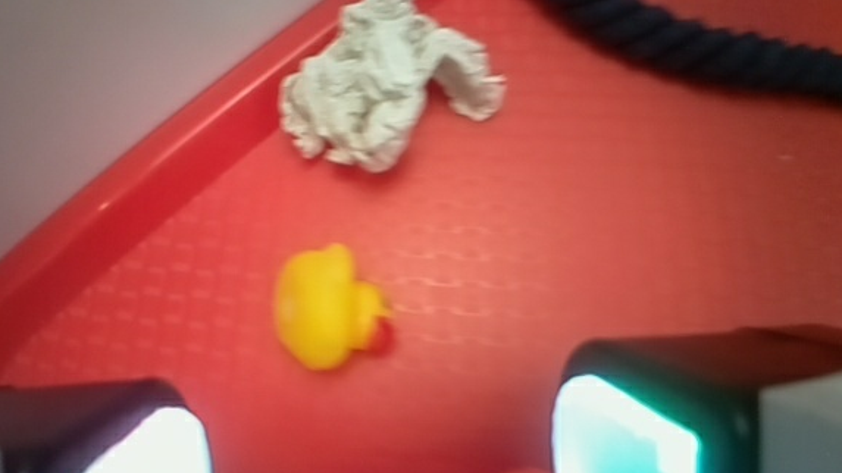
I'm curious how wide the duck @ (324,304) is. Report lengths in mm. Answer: Something like 29 millimeters.
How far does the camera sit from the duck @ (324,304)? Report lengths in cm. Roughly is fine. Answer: It's roughly 12 centimeters from the lens.
